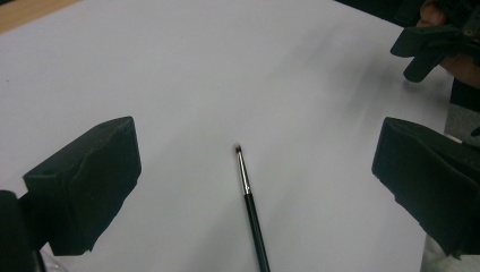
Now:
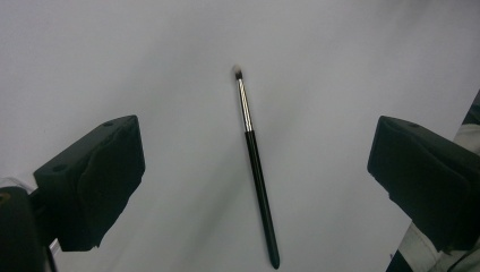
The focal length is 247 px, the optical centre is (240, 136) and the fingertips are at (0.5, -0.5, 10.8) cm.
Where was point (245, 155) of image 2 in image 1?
[244, 216]
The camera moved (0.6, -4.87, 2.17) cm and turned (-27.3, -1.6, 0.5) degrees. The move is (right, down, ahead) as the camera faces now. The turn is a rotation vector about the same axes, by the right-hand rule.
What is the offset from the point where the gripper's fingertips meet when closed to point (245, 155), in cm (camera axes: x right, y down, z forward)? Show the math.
Same point in image 1: (244, 216)
Lens distortion: small
With the camera's turn undone = (244, 216) rotated by (27.3, 1.6, -0.5) degrees = (251, 95)
Disparity in y = 95 − 155 = -60 px
Pixels from centre = 95 − 136 = -41 px
Depth = (focal length × move down − pixels from centre × move ahead) / disparity = (247 × (-4.87) − (-41) × 2.17) / (-60) = (-1202.89 − (-88.97)) / (-60) = -1113.92 / (-60) = 18.6 cm
Right of the camera = (x − centre x) × depth / focal length = (245 − 240) × 18.6 / 247 = 0.4 cm
Down from the camera = (y − centre y) × depth / focal length = (155 − 136) × 18.6 / 247 = 1.4 cm
Offset = (right, down, depth) − fingertips = (0.4, 1.4, 18.6) − (0.5, -0.5, 10.8) = (-0.1, 1.9, 7.8) cm
Would the fingertips close on that exact spot? no
